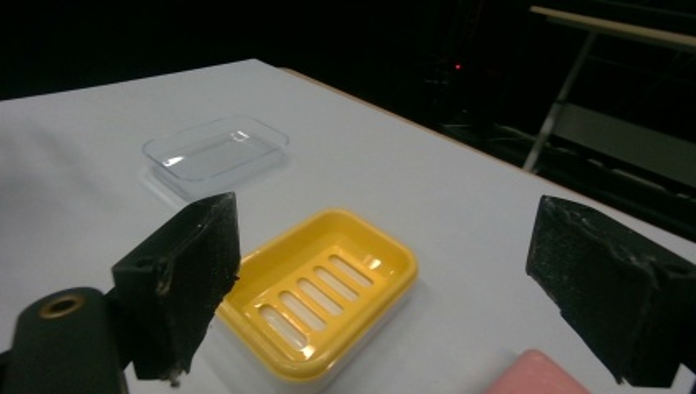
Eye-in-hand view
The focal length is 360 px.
viewer distance to the point at [663, 25]: 42.8 inches
yellow dish position in the image: [320, 291]
the point at [35, 186] depth value: 12.8 inches
the soap depth (from camera): 8.1 inches
